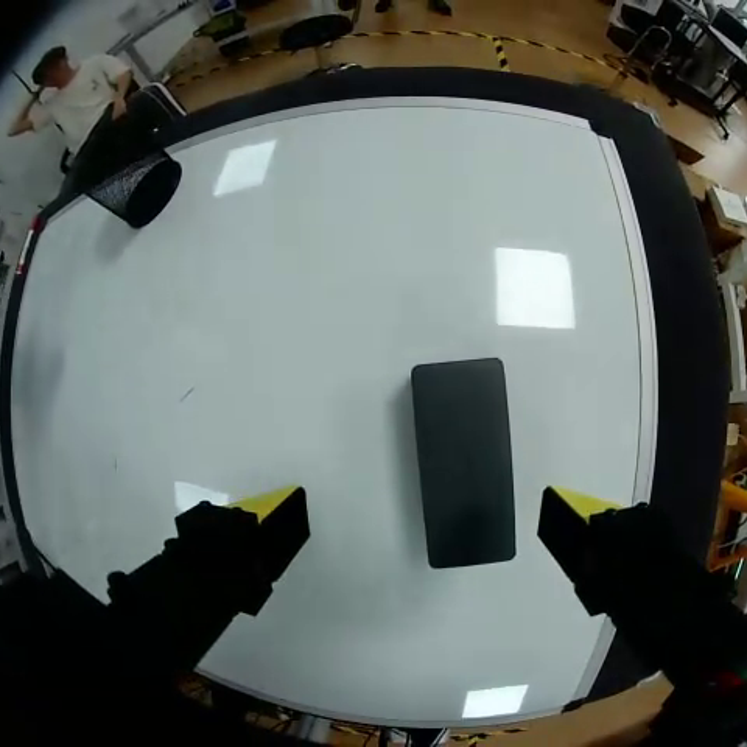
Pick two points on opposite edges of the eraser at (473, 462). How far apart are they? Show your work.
Actual span ≈ 4.5 cm
Endpoints: (419, 467), (510, 459)
Apparent span = √((510 - 419)² + (467 - 459)²) = 91 px
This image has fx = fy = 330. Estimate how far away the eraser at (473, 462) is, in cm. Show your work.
Depth = focal length · actual span / apparent span = 330 · 4.5 / 91 = 16.3 cm
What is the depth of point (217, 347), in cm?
20.3
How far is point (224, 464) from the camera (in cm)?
19.7
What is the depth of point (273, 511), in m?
0.081
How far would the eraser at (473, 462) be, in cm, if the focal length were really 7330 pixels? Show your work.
Depth = focal length · actual span / apparent span = 7330 · 4.5 / 91 = 362.5 cm
